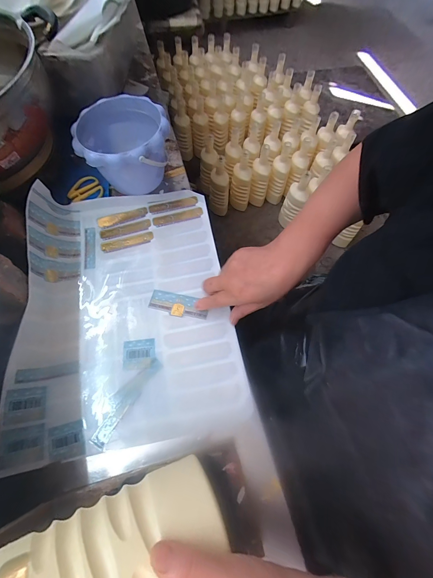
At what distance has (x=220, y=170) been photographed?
0.985 metres

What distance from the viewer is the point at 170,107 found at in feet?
4.096

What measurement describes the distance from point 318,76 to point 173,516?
2398 mm

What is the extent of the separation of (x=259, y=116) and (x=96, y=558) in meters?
1.450

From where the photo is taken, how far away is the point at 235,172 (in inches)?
42.04

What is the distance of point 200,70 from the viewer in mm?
1331

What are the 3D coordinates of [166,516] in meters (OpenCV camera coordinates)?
(-0.042, 0.191, 0.220)

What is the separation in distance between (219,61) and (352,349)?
5.964 feet

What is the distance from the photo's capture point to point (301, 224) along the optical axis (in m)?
0.344

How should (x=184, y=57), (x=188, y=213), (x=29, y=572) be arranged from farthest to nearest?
(x=184, y=57), (x=188, y=213), (x=29, y=572)

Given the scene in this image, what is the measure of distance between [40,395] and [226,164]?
42.92 inches

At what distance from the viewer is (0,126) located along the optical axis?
0.338 meters

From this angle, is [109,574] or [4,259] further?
[4,259]

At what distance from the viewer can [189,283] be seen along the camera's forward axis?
431 millimetres

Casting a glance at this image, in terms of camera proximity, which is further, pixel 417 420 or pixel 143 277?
pixel 143 277

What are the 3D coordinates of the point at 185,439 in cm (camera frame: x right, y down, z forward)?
(-4.2, 20.0, 34.7)

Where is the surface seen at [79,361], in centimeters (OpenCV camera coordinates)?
(-20.6, 10.8, 38.5)

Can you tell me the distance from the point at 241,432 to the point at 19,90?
0.547 meters

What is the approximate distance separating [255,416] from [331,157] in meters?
1.089

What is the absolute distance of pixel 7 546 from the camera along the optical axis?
0.662 ft

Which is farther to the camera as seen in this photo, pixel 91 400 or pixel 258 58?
pixel 258 58

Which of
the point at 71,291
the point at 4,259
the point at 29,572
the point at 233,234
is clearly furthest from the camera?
the point at 233,234

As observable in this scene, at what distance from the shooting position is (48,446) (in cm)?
34.4
